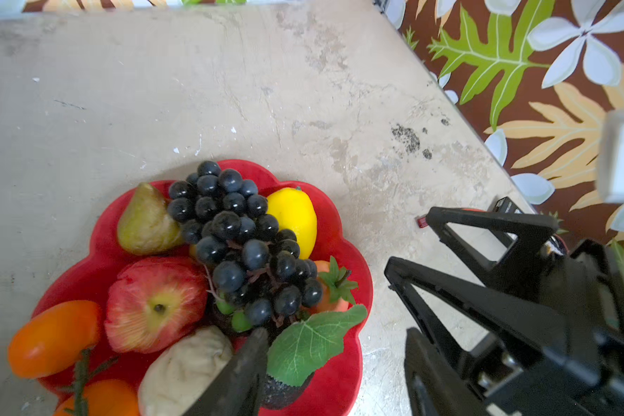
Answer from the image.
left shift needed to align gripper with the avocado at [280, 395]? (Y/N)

Y.

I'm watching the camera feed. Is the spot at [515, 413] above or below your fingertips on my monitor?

Below.

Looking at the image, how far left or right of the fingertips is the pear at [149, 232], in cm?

14.4 left

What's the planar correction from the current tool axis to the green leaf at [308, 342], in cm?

1.6 left, 4.6 down

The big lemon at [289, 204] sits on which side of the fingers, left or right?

left

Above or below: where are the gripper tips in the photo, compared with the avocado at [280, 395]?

Above.

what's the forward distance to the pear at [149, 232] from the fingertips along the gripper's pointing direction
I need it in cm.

9.8

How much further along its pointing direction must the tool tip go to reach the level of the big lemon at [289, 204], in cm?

14.1

